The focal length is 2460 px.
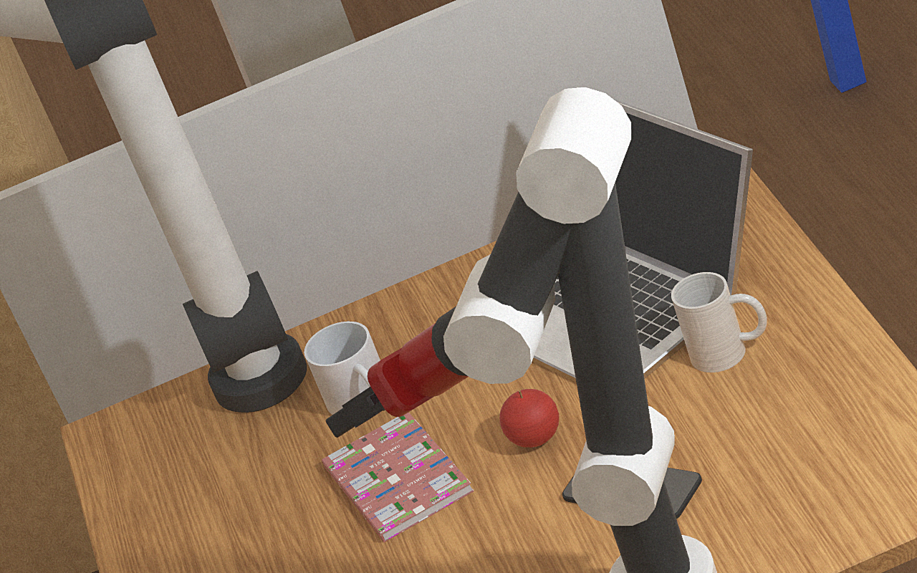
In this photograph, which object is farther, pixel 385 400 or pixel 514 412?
pixel 514 412

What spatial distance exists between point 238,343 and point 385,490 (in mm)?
299

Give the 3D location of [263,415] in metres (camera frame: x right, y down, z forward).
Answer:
(-0.244, 0.160, 3.067)

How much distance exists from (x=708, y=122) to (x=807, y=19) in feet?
1.16

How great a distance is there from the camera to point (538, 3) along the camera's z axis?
329.3cm

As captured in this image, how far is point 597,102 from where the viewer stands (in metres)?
2.25

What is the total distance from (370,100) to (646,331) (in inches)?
22.46

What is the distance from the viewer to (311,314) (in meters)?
3.44

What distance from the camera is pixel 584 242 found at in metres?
2.29

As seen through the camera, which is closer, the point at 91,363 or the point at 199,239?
the point at 199,239

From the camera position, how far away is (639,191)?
3.05m

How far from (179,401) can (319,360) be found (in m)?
0.22

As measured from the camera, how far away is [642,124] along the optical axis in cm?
303.0

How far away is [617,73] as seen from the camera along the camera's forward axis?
3.38 meters

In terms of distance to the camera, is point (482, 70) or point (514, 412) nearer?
point (514, 412)

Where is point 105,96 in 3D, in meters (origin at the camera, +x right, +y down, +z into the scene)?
(-0.411, -0.222, 2.863)

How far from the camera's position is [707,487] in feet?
8.94
